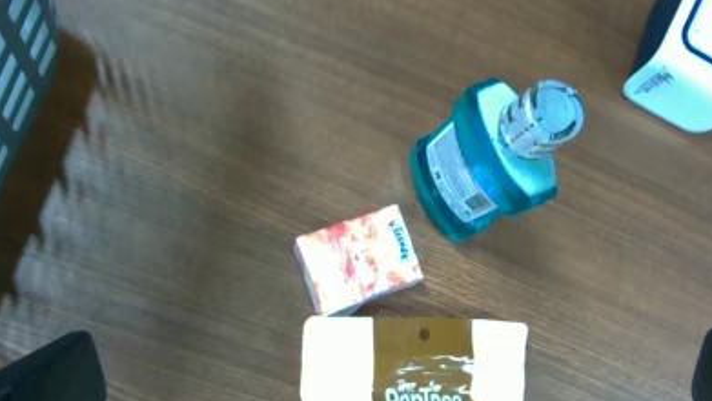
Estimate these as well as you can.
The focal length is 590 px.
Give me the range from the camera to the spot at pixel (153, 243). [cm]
39.4 cm

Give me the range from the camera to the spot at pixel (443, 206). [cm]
39.9 cm

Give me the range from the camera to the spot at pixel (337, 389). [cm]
36.7 cm

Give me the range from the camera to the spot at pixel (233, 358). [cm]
38.8 cm

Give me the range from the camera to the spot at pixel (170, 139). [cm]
41.0 cm

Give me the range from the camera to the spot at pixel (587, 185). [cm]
46.3 cm

